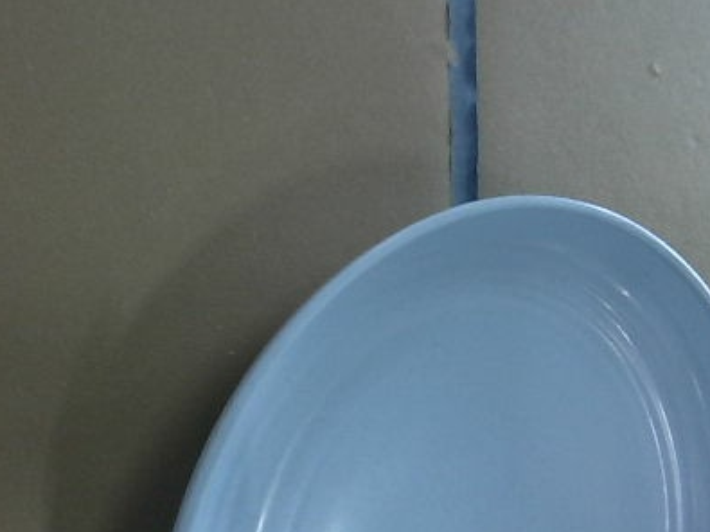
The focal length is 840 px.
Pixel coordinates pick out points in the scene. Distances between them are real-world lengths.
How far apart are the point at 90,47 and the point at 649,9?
0.18 meters

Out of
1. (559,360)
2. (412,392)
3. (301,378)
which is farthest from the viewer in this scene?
(559,360)

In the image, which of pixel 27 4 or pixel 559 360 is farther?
pixel 559 360

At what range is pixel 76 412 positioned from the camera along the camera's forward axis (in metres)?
0.17

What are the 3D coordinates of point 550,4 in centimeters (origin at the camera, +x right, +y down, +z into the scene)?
(5.7, -7.7, 24.9)

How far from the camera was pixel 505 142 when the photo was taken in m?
0.24

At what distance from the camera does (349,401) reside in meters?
0.20

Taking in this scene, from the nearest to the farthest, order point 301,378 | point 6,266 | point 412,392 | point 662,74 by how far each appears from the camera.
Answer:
point 6,266
point 301,378
point 412,392
point 662,74

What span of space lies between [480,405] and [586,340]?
0.04 metres

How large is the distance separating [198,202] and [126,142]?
0.069ft

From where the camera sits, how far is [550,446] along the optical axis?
9.50 inches

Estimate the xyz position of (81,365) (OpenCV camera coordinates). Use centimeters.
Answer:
(-5.8, 2.1, 17.4)

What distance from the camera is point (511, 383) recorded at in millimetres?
233

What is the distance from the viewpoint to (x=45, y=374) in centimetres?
17.0

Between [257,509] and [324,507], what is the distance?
0.02 metres

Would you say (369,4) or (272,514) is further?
(369,4)

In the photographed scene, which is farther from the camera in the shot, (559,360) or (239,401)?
(559,360)

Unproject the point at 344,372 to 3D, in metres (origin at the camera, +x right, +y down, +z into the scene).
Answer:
(-0.003, 0.026, 0.200)

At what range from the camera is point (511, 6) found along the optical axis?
24.1cm

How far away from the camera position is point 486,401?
0.23 metres

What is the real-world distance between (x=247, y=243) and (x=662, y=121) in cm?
15.3

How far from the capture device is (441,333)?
218mm
